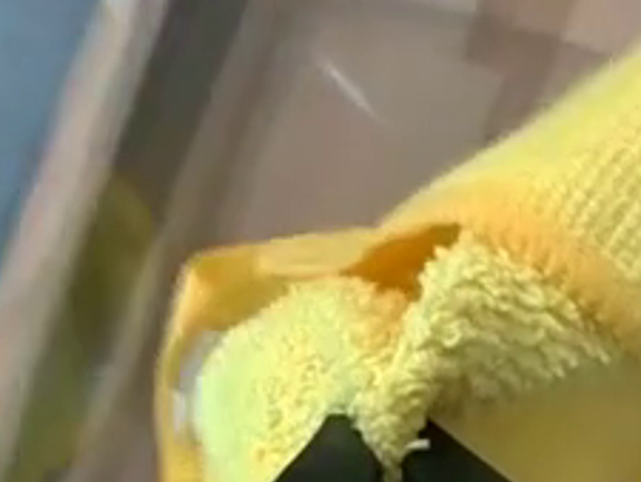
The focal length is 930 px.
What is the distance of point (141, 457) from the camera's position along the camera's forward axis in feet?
0.874

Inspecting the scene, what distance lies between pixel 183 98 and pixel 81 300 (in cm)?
6.6

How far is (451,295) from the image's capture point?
0.099 meters

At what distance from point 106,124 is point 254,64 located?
46mm

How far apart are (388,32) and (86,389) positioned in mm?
136

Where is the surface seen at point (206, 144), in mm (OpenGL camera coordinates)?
(-33, 28, -272)

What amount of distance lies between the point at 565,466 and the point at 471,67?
0.576 ft

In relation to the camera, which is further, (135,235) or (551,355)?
(135,235)

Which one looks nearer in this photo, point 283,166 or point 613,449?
point 613,449

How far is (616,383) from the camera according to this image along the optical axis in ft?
0.350

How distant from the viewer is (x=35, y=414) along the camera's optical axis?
0.876 feet

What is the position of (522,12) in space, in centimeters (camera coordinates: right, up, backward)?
(5.7, 6.4, -26.7)

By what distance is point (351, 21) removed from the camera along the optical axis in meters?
0.271

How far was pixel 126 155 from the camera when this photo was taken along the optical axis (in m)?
0.265

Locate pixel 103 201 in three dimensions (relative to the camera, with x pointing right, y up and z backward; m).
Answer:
(-0.062, 0.011, -0.264)

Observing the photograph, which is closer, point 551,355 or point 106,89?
point 551,355

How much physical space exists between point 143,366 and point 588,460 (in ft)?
0.589

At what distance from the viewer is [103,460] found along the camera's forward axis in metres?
0.268

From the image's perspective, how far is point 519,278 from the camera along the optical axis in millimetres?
101

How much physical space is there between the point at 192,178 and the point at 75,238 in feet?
0.124

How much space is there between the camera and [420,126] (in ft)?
0.874
